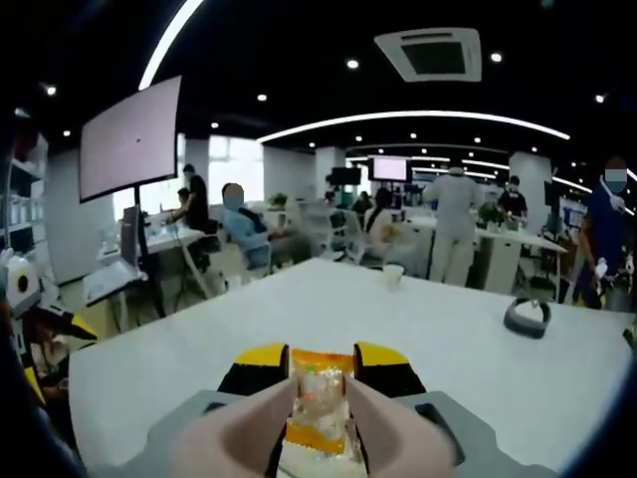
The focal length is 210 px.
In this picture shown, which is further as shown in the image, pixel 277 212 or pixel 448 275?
pixel 277 212

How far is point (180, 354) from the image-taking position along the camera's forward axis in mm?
368

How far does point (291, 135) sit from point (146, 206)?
4.13 metres

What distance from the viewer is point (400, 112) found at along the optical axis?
287.4cm

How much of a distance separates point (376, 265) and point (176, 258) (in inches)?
88.59

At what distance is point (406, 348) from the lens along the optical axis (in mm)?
428

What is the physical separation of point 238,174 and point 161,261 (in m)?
3.40

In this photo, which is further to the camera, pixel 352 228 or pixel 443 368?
pixel 352 228

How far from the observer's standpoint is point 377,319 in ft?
1.83

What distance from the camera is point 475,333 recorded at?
0.43 metres

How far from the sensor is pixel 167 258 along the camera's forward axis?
200.2 centimetres

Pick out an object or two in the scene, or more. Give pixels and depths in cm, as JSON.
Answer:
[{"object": "white cup", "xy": [395, 275], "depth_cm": 71.6}, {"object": "orange-yellow wrapped sweet", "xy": [318, 398], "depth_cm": 9.0}]

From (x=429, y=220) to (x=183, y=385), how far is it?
9.712 ft

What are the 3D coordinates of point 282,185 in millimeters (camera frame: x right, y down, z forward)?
(-1120, -1696, 5653)

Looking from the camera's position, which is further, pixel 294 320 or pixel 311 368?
pixel 294 320

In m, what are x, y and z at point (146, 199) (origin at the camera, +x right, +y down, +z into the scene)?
(-3.499, -0.934, 3.046)

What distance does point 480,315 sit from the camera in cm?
50.7

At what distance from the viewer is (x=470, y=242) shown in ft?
5.86
